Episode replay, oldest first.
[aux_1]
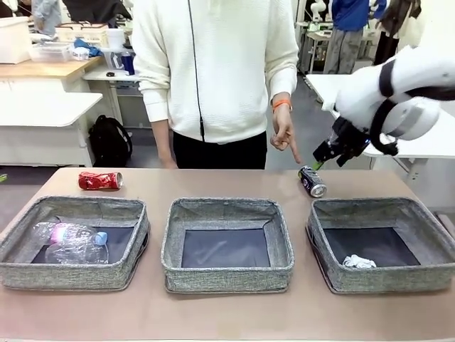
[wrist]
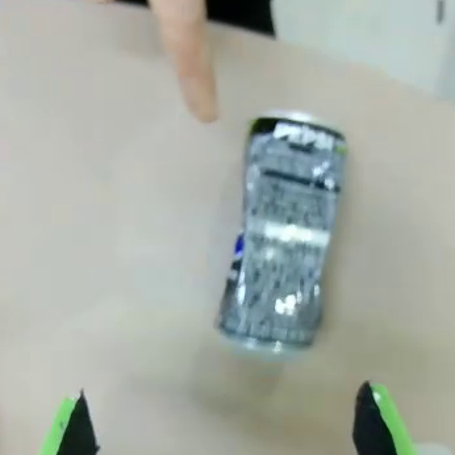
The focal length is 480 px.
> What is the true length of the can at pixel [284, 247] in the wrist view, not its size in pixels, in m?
0.107m
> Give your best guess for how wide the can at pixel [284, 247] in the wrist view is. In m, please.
0.042m
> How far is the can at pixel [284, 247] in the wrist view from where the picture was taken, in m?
0.218m
